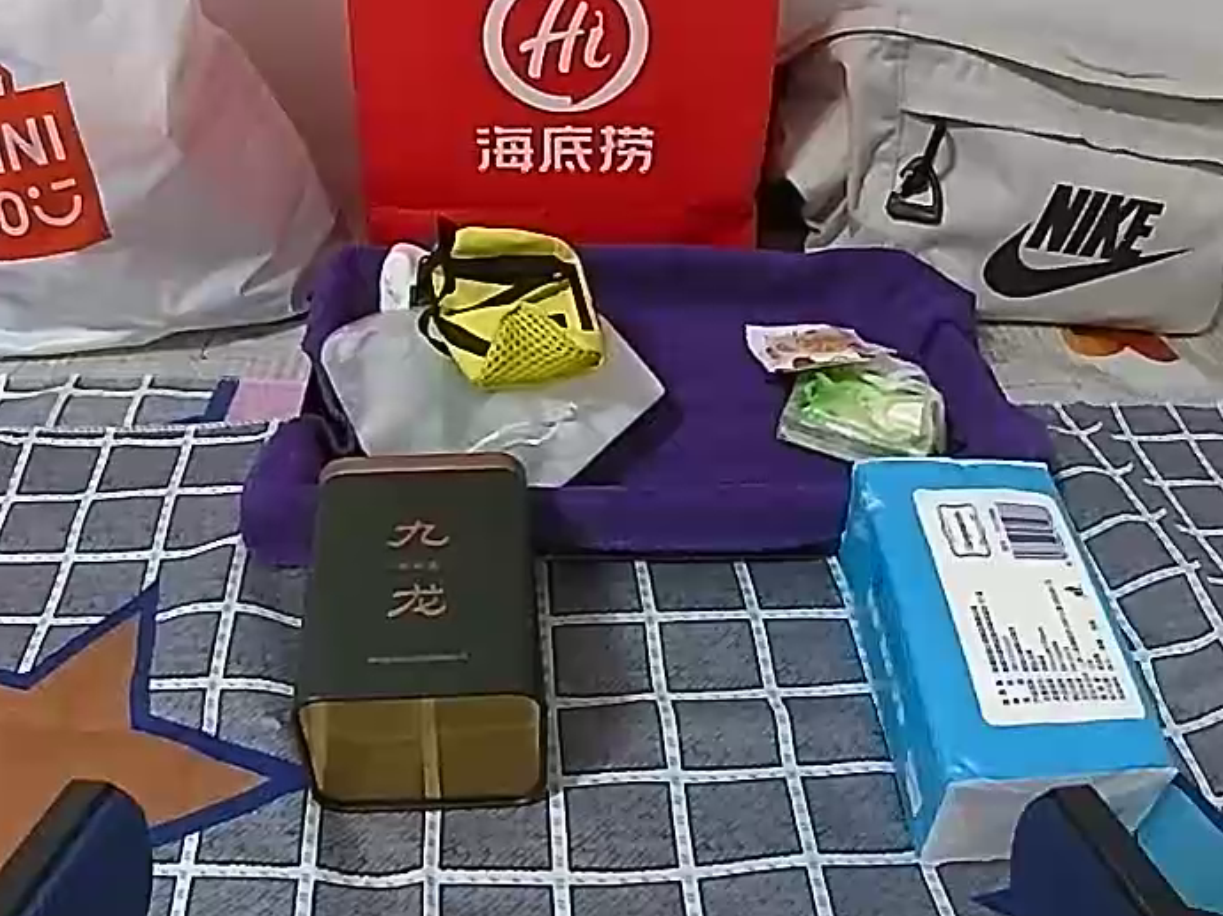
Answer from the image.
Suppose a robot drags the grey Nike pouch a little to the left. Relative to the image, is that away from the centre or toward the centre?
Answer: Toward the centre.
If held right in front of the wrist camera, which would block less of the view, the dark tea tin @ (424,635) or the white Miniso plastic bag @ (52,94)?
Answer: The dark tea tin.
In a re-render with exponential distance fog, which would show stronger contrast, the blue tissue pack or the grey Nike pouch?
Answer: The blue tissue pack.
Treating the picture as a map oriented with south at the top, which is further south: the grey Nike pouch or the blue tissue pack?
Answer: The grey Nike pouch.
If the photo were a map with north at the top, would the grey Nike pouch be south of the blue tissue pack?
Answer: No.
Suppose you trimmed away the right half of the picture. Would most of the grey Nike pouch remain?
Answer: No.
